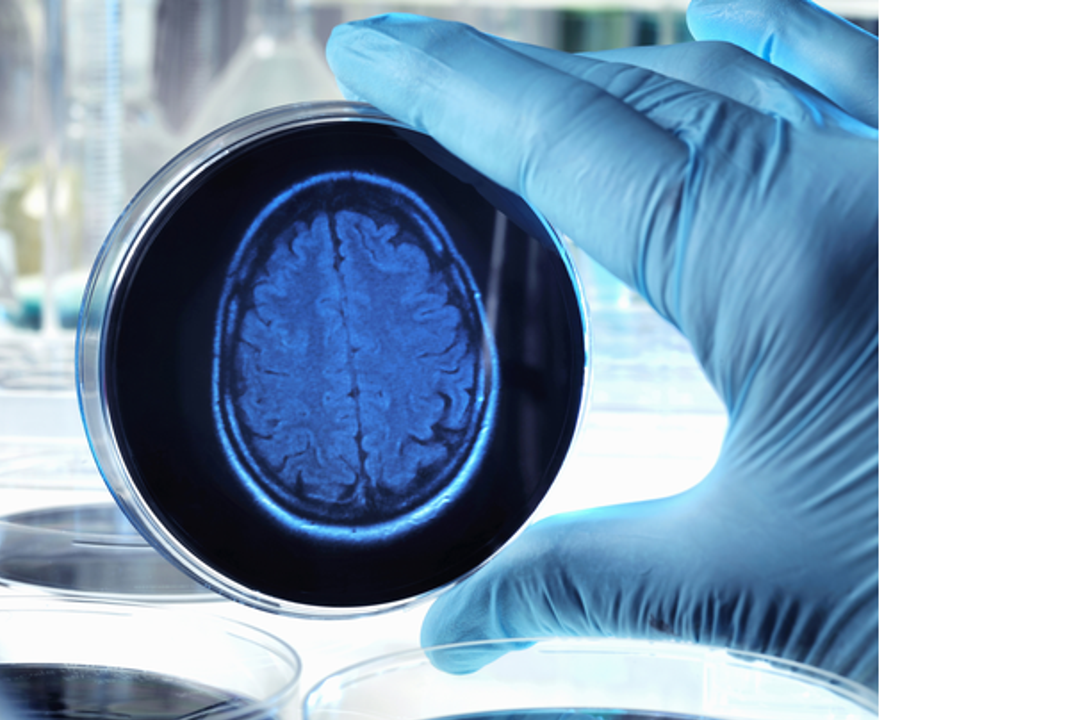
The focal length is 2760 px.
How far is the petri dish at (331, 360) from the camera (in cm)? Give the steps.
Endpoints: (331, 100), (331, 615)
Physical span ≈ 9.0 cm
Apparent span = 615 − 100 = 515 px
Depth = focal length × physical span ÷ apparent span = 2760 × 9.0 ÷ 515 = 48.2 cm
